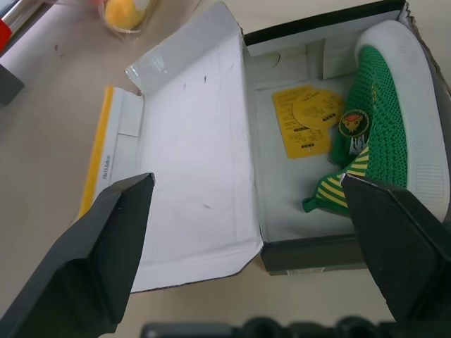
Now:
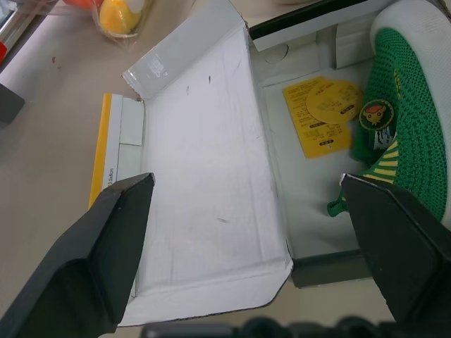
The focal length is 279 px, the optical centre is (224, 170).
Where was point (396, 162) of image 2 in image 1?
[366, 165]
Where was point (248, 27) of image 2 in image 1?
[243, 34]
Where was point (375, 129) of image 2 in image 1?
[352, 136]
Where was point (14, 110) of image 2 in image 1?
[13, 93]
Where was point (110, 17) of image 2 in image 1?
[116, 13]
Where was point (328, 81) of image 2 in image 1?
[314, 90]
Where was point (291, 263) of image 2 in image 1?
[261, 243]
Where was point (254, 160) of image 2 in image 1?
[237, 153]
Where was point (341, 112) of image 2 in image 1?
[323, 119]
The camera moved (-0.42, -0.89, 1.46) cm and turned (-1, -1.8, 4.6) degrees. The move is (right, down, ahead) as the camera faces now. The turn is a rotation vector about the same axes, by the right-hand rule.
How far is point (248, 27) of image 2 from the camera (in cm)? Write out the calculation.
Match in image 1: (243, 34)
Lens distortion: small
With the camera's turn undone = (243, 34) rotated by (1, 1.8, -4.6) degrees = (241, 26)
Disparity in x = 241 - 248 = -7 px, too small to triangulate
Depth by eye ≈ 19.8 cm
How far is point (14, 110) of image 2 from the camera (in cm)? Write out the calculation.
Match in image 1: (13, 93)
Lens distortion: small
With the camera's turn undone = (13, 93) rotated by (1, 1.8, -4.6) degrees = (20, 106)
Disparity in x = 20 - 14 = 6 px, too small to triangulate
Depth by eye ≈ 34.1 cm
